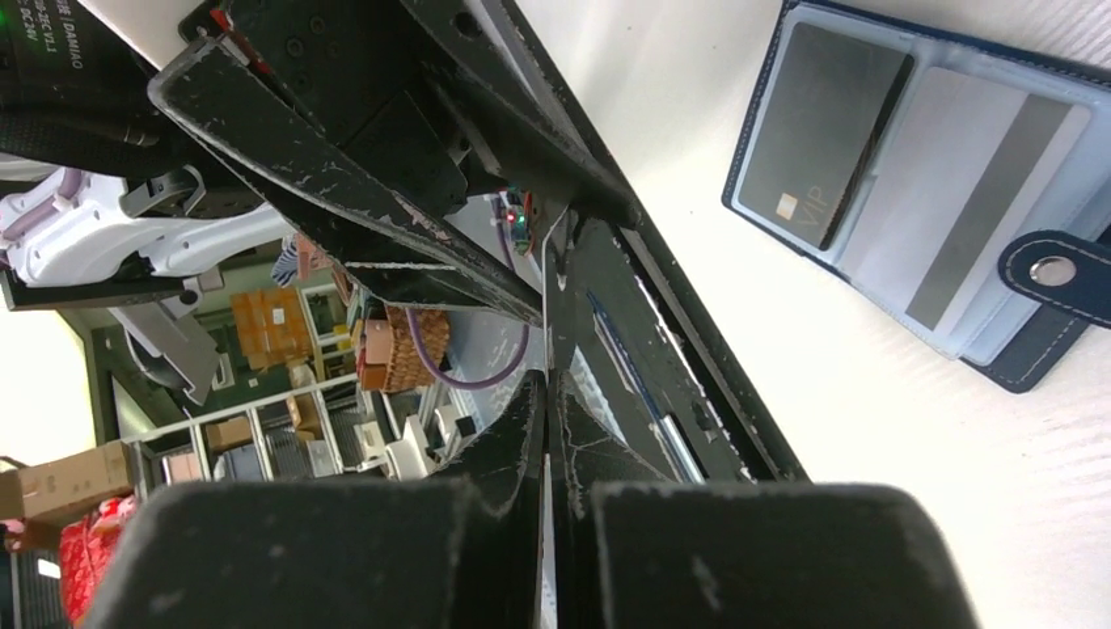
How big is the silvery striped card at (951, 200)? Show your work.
True span ≈ 8.7 cm
Edge pixels: (892, 313), (1011, 88)
Span in pixels = √((1011 - 892)² + (313 - 88)²) = 255 px
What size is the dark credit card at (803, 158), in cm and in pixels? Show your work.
True span ≈ 8.3 cm
Edge pixels: (775, 223), (856, 39)
Span in pixels = √((856 - 775)² + (223 - 39)²) = 201 px
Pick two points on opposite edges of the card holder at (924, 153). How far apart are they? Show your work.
True span ≈ 10.0 cm
Edge pixels: (884, 310), (968, 41)
Span in pixels = √((968 - 884)² + (310 - 41)²) = 282 px
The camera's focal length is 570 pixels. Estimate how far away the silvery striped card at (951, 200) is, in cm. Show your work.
Depth = focal length · true span / span in pixels = 570 · 8.7 / 255 = 19.4 cm
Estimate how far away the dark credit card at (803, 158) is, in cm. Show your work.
Depth = focal length · true span / span in pixels = 570 · 8.3 / 201 = 23.5 cm
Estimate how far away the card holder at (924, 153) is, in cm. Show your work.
Depth = focal length · true span / span in pixels = 570 · 10.0 / 282 = 20.2 cm
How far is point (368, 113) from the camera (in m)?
0.18
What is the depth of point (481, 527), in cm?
4.1
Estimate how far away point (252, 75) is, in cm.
14.9
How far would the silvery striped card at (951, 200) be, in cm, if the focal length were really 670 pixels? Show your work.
Depth = focal length · true span / span in pixels = 670 · 8.7 / 255 = 22.9 cm
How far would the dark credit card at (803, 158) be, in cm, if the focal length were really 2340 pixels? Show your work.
Depth = focal length · true span / span in pixels = 2340 · 8.3 / 201 = 96.6 cm
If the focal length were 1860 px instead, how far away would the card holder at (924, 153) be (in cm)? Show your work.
Depth = focal length · true span / span in pixels = 1860 · 10.0 / 282 = 66.0 cm
